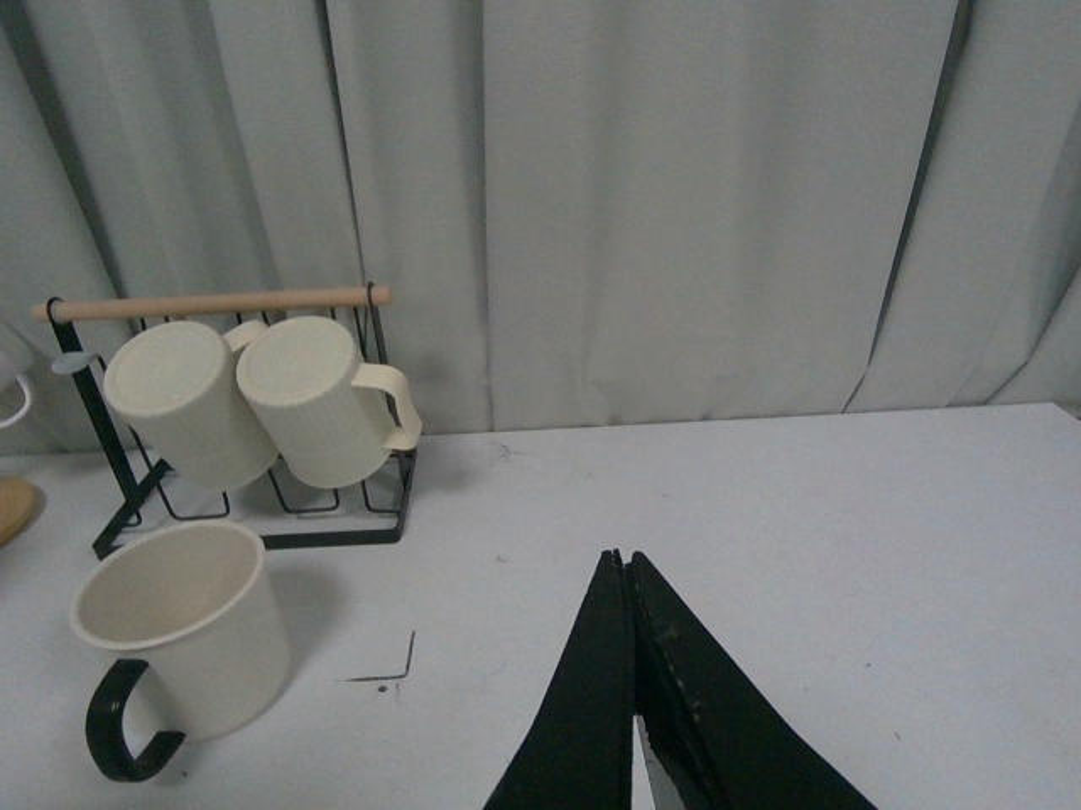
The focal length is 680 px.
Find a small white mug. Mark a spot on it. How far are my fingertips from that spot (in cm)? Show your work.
Where the fingertips would meet: at (594, 564), depth ≈ 10.0 cm
Small white mug: at (171, 378), depth ≈ 40.7 cm
Forward = object depth - fingertip depth = 40.7 - 10.0 = 30.7 cm
Right of the fingertips ≈ -23.3 cm
Down from the fingertips ≈ -4.3 cm
Distance = √(forward² + right² + down²) = √(30.7² + (-23.3)² + (-4.3)²) = 38.8 cm
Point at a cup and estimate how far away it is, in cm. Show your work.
Pixel: (178, 608)
Opposite edges: (149, 536), (198, 739)
Size in the image = √((198 - 149)² + (739 - 536)²) = 209 px
Real size ≈ 11.4 cm
Depth = focal length · real size / size in the image = 680 · 11.4 / 209 = 37.1 cm
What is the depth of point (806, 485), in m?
0.559
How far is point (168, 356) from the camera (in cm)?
41.7
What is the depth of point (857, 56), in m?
0.450
